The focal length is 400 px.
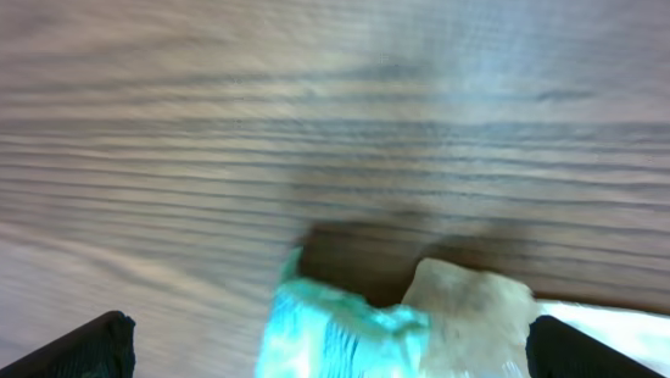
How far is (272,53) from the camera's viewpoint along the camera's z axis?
18.2cm

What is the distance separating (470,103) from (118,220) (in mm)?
188

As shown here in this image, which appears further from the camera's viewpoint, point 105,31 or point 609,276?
point 105,31

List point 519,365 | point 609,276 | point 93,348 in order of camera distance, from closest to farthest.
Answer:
point 93,348 < point 519,365 < point 609,276

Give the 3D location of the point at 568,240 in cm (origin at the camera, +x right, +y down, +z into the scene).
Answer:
(10.4, 2.3, 17.4)

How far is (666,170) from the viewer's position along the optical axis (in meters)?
0.162

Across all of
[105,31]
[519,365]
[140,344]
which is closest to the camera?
[519,365]

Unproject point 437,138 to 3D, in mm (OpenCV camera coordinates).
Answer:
(46, -23, 176)

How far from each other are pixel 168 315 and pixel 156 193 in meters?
0.069

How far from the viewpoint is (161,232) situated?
0.209 metres

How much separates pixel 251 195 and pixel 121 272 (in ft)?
0.298

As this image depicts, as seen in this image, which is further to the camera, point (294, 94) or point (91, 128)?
point (91, 128)

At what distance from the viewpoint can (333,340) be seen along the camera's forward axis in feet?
0.517

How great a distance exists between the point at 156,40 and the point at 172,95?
27mm

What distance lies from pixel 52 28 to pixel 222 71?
93mm

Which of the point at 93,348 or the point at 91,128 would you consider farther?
the point at 91,128

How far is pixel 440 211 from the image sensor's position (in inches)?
7.14

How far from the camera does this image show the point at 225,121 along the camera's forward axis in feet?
0.630

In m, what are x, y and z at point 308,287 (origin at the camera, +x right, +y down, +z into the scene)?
(-0.011, 0.042, 0.171)

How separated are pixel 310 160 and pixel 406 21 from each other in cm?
7.5

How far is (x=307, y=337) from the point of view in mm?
168

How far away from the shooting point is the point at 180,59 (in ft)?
0.625

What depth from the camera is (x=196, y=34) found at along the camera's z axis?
0.187 m
